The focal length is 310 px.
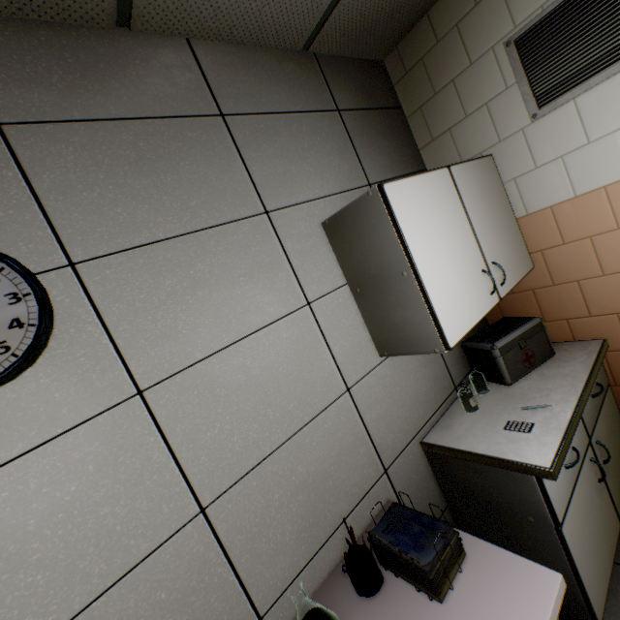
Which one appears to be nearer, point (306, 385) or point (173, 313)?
point (173, 313)

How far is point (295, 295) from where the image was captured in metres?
1.51

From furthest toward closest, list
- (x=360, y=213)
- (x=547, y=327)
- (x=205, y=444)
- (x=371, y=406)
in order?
(x=547, y=327) > (x=371, y=406) > (x=360, y=213) > (x=205, y=444)

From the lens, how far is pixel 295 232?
1.58 metres

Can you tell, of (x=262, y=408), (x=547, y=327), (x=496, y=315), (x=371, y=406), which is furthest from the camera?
(x=496, y=315)

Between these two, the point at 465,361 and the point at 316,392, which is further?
the point at 465,361

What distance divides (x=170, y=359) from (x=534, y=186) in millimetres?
2281

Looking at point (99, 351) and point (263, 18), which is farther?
point (263, 18)

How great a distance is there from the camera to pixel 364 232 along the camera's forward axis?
1.47 m

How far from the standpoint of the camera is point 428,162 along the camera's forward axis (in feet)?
7.66

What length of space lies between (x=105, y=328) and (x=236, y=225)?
0.67 m

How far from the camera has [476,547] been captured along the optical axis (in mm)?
1194

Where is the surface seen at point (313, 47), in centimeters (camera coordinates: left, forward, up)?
(-2, 184, 155)

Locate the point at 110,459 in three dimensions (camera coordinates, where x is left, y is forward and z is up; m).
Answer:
(0.65, 1.01, -0.49)

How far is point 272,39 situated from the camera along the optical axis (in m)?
1.64

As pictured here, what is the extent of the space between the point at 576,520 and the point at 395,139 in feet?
7.88

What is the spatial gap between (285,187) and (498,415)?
1678 mm

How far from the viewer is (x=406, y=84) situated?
88.2 inches

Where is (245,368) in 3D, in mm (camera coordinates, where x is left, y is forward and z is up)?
(272, 1310, -248)

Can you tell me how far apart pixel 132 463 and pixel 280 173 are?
140 cm

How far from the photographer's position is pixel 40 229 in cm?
101

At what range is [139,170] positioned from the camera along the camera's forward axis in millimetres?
1206

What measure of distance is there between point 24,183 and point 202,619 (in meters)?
1.58
